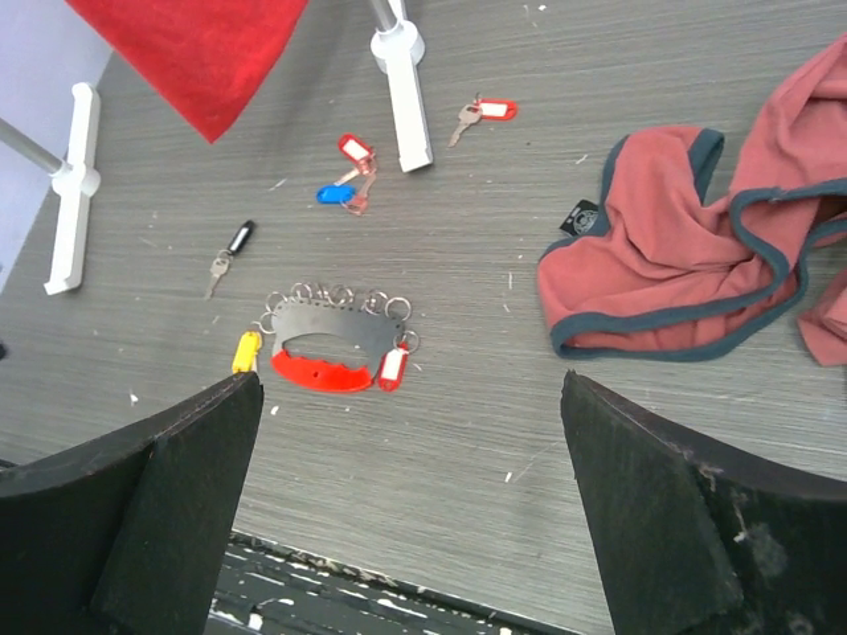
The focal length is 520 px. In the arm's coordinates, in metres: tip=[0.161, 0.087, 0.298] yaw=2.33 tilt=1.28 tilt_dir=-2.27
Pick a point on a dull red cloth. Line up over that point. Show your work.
Dull red cloth: pixel (659, 274)
Where the gripper would land: (538, 478)
Error right in the picture ≈ 0.109 m
Error up in the picture ≈ 0.148 m
Picture right, in the arm's axes = (cos(yaw), sin(yaw)) = (cos(2.33), sin(2.33)) = (-0.688, 0.725)
Picture up, in the arm's axes = (-sin(yaw), cos(yaw)) = (-0.725, -0.688)
Move = error right × picture right + error up × picture up = 0.109 × (-0.688, 0.725) + 0.148 × (-0.725, -0.688) = (-0.182, -0.023) m
Goal = tip + move = (0.161, 0.087) + (-0.182, -0.023) = (-0.021, 0.064) m
Length of the move = √((-0.182)² + (-0.023)²) = 0.183 m
Lined up before the move (within 0.02 m)? 0.183 ≥ 0.02, so no
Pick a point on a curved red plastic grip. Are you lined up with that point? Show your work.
Curved red plastic grip: pixel (322, 376)
Where the gripper would land: (538, 478)
Error right in the picture ≈ -0.196 m
Error up in the picture ≈ 0.099 m
Picture right, in the arm's axes = (cos(yaw), sin(yaw)) = (cos(2.33), sin(2.33)) = (-0.688, 0.725)
Picture up, in the arm's axes = (-sin(yaw), cos(yaw)) = (-0.725, -0.688)
Move = error right × picture right + error up × picture up = -0.196 × (-0.688, 0.725) + 0.099 × (-0.725, -0.688) = (0.063, -0.210) m
Goal = tip + move = (0.161, 0.087) + (0.063, -0.210) = (0.224, -0.123) m
Length of the move = √(0.063² + (-0.210)²) = 0.219 m
Lined up (within 0.02 m)? 0.219 ≥ 0.02, so no
